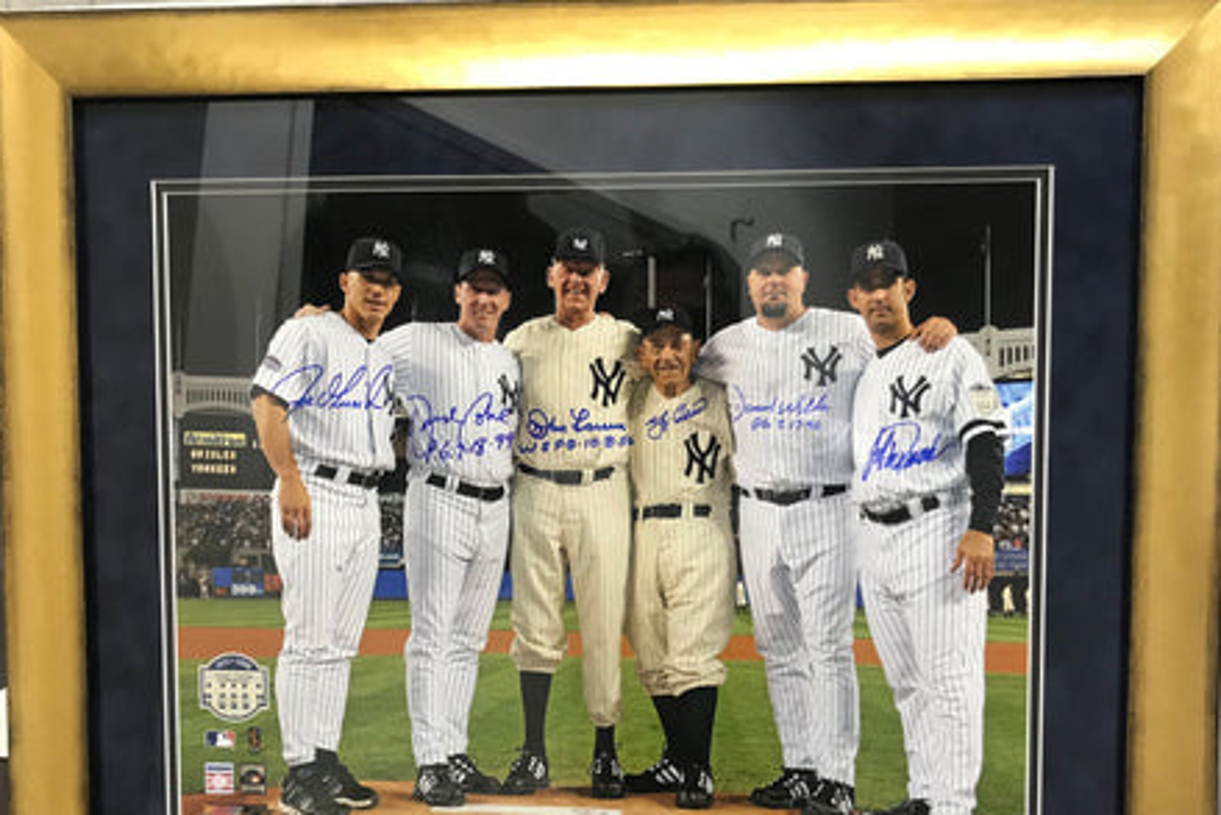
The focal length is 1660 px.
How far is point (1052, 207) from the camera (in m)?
0.924
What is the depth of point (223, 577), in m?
0.976
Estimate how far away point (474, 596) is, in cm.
97.6
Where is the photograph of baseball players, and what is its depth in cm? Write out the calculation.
Location: (549, 443)
Edge pixels: (182, 710), (1024, 368)
Size in the image = √((1024 - 182)² + (710 - 368)²) = 909 px
Real size ≈ 53.0 cm
Distance = focal length × real size / size in the image = 1660 × 53.0 / 909 = 96.8 cm
